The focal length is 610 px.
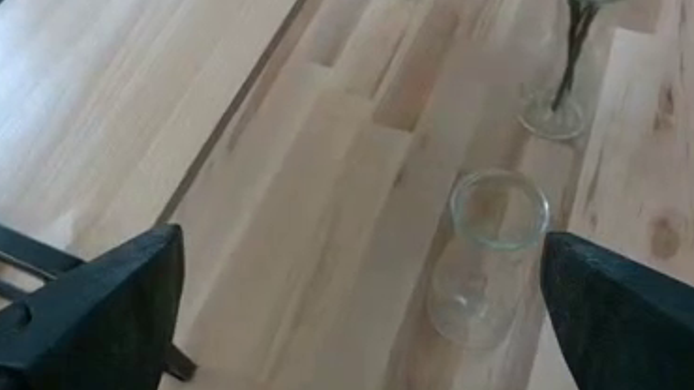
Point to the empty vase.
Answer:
[492, 254]

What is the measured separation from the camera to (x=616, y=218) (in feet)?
1.492

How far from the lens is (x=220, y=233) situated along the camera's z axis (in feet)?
1.527

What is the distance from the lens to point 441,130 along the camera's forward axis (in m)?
0.503

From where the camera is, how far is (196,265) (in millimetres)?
453

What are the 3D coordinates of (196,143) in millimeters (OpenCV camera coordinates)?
(-82, -28, 325)

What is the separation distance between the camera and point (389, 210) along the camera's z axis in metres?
0.468

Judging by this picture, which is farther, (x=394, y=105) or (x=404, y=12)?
(x=404, y=12)

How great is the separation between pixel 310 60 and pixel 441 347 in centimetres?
27.9

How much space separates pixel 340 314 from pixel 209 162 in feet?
0.556

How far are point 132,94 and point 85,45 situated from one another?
0.057m

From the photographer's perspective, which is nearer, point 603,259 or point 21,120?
point 603,259

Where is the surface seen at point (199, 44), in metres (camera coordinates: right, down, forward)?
(-0.090, -0.092, 0.362)

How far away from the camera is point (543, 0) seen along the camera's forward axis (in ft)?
1.876

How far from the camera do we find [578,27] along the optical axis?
406 mm

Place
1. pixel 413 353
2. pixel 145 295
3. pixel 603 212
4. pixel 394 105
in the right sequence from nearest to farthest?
pixel 145 295 < pixel 413 353 < pixel 603 212 < pixel 394 105

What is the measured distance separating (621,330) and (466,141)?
1.370 ft

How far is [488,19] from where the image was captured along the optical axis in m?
0.564
